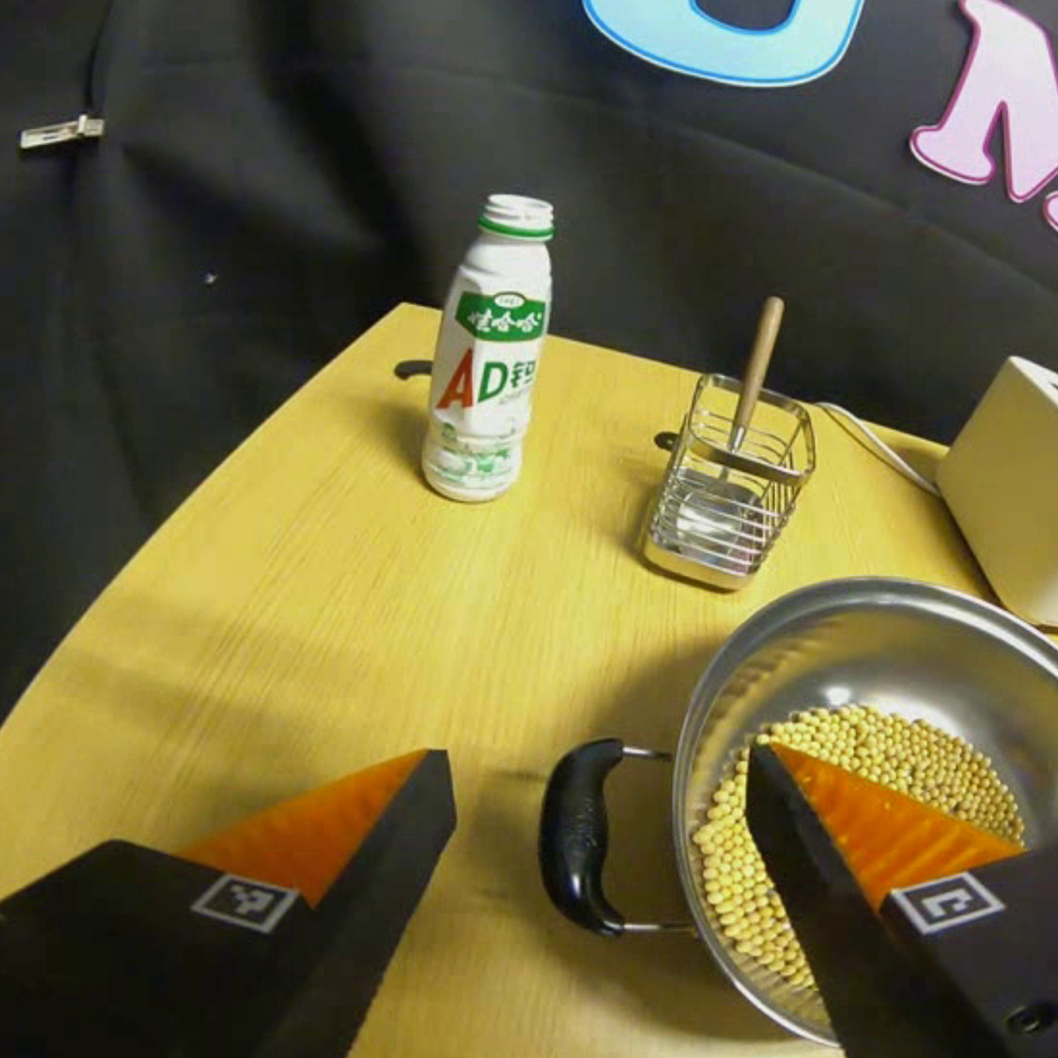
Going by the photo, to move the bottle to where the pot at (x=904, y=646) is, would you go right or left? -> Right.
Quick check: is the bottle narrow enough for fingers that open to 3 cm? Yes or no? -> No.
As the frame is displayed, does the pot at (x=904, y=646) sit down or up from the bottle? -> Down.
